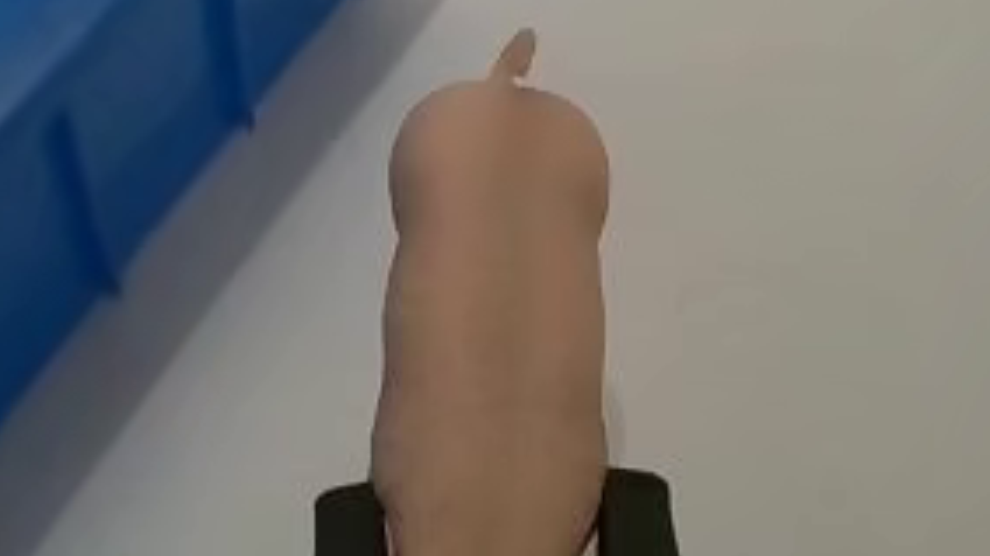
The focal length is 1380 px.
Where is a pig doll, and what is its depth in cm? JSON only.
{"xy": [495, 323], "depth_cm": 17.0}
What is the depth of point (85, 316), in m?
0.25
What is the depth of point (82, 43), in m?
0.20
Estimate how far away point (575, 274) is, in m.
0.17
